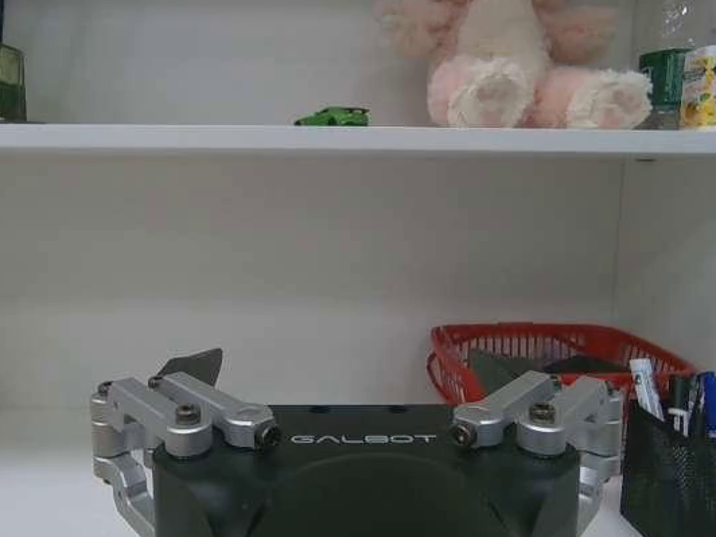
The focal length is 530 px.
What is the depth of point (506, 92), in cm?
45.2
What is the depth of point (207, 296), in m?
0.683
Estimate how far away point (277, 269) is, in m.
0.681
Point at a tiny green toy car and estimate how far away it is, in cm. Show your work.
Pixel: (331, 115)
Edges: (304, 116), (369, 116)
Apparent size = 369 - 304 = 65 px
Actual size ≈ 6.4 cm
Depth = focal length × actual size / apparent size = 530 × 6.4 / 65 = 52.2 cm
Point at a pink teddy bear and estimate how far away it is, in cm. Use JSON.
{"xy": [509, 20], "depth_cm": 53.5}
